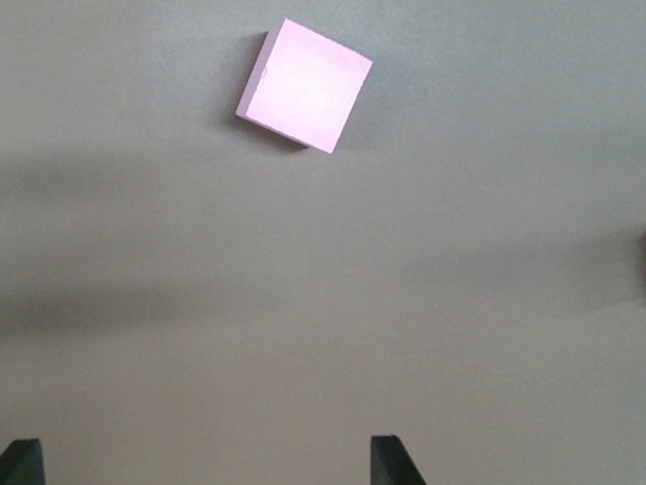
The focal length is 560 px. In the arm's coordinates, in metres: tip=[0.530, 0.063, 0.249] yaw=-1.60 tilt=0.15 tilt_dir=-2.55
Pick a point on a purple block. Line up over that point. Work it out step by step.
Purple block: at (305, 85)
Going straight down, the gripper lands at: (196, 243)
Error right in the picture ≈ 0.067 m
Error up in the picture ≈ 0.109 m
Picture right, in the arm's axes = (cos(yaw), sin(yaw)) = (cos(-1.60), sin(-1.60)) = (-0.029, -1.000)
Picture up, in the arm's axes = (-sin(yaw), cos(yaw)) = (1.000, -0.029)
Move = error right × picture right + error up × picture up = 0.067 × (-0.029, -1.000) + 0.109 × (1.000, -0.029) = (0.107, -0.070) m
Target = tip + move = (0.530, 0.063) + (0.107, -0.070) = (0.637, -0.007) m
Distance to move = √(0.107² + (-0.070)²) = 0.128 m
Lined up before the move (within 0.02 m)? 0.128 ≥ 0.02, so no
